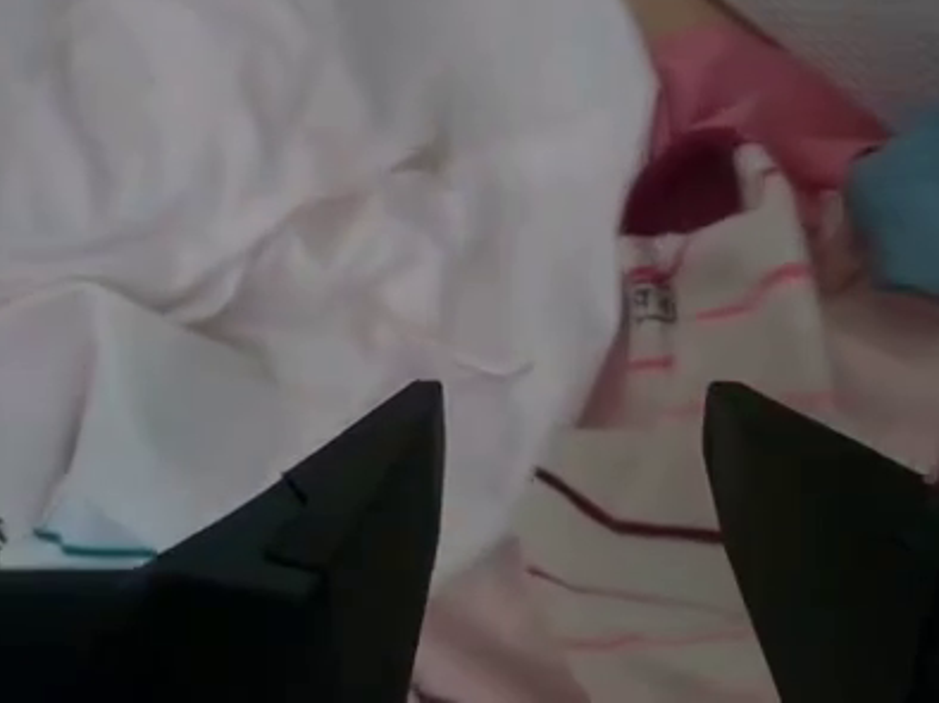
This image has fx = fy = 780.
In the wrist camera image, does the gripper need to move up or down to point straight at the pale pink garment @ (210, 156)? up
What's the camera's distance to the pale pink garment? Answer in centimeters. 18.7cm
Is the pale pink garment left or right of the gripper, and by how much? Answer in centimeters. left 8.1cm
